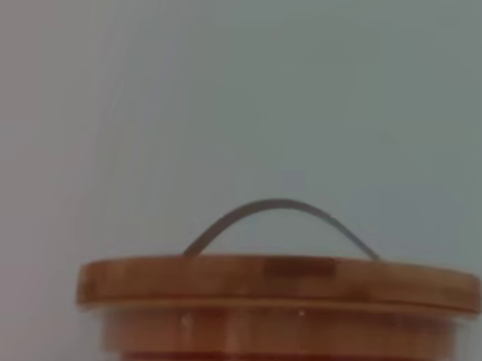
Operator: Does the wooden lid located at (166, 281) come in narrower than 3 centimeters? Yes or no?
Robot: yes
Operator: The wooden lid doesn't move. Which direction in the frame, up or down, does the jar have to travel to reach it?
Robot: up
Operator: Which way sideways should the wooden lid move so that it sits halfway across the photo horizontally?
Robot: right
